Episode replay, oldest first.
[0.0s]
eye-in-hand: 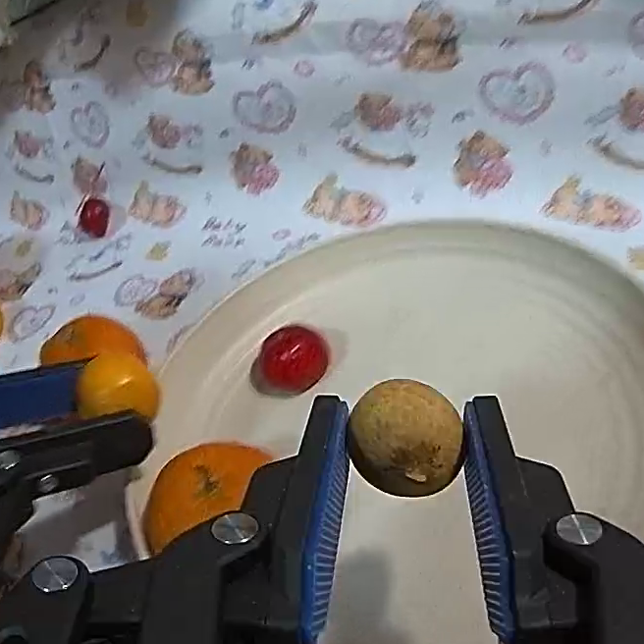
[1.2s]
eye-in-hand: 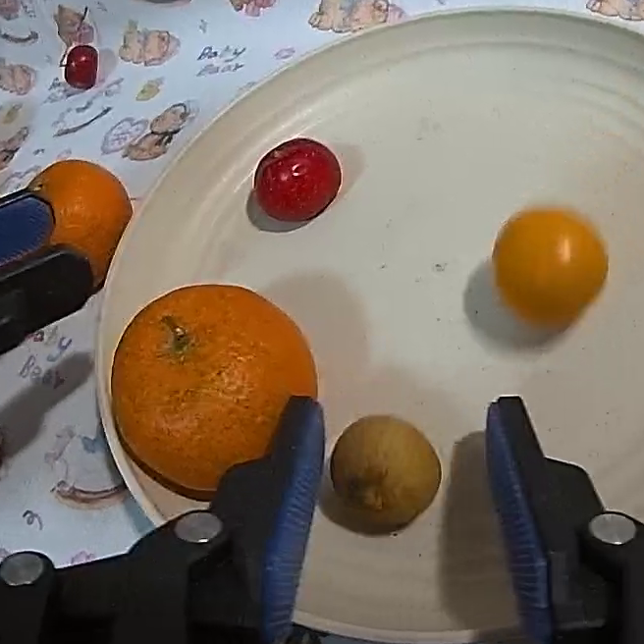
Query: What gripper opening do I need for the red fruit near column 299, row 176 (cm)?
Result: 3 centimetres.
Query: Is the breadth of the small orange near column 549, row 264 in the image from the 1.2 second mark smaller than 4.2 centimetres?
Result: Yes.
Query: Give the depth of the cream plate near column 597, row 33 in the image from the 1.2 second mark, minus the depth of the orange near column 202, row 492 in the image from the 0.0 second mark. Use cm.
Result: 3 centimetres.
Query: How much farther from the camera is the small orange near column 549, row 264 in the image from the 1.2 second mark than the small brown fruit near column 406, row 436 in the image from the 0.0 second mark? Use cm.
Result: 2 centimetres.
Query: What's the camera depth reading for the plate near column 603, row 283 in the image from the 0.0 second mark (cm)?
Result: 22 centimetres.
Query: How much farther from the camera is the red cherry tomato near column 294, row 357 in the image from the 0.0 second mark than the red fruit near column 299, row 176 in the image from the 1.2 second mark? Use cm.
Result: 4 centimetres.
